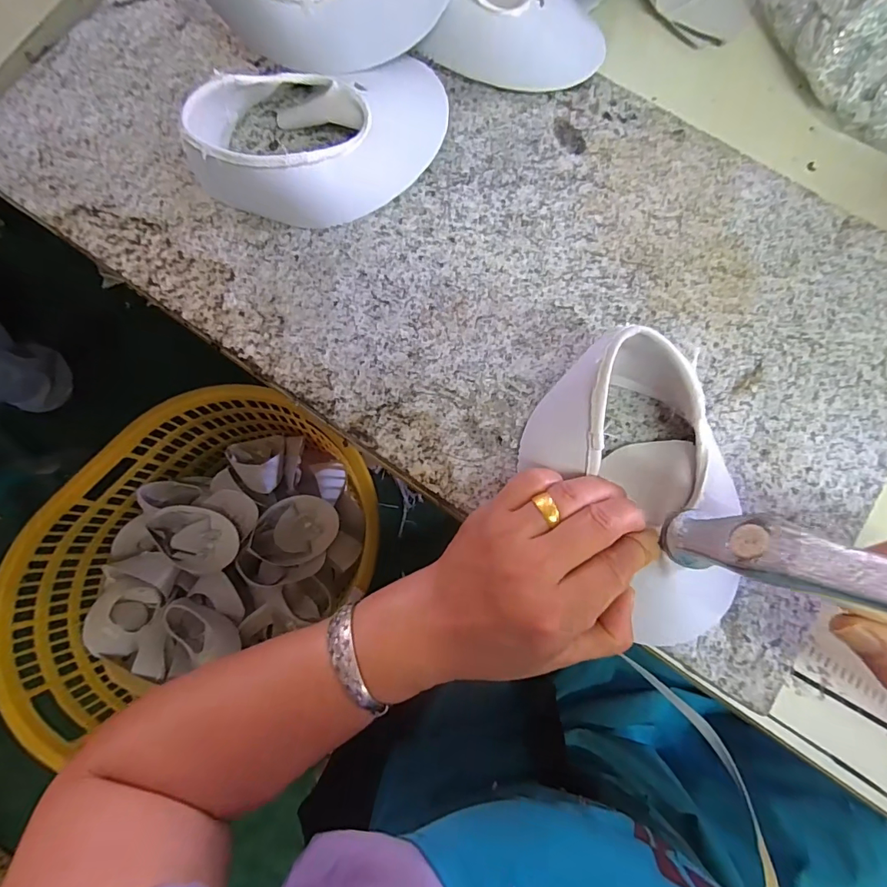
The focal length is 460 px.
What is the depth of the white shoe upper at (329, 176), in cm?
27.5
